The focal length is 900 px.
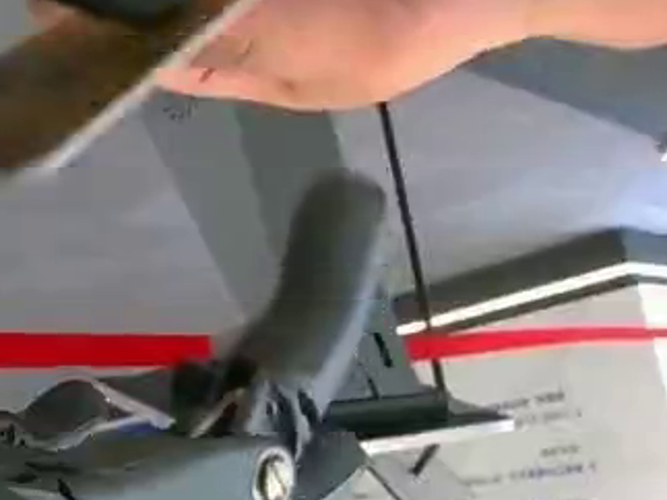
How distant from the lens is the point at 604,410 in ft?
18.43

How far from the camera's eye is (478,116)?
10.997ft

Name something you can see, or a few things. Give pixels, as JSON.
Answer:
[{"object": "card", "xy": [60, 79]}]

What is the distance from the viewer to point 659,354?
5503 mm

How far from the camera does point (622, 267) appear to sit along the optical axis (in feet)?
18.72

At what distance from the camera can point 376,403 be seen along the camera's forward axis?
3.697 feet

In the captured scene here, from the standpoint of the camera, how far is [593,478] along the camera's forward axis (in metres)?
5.59
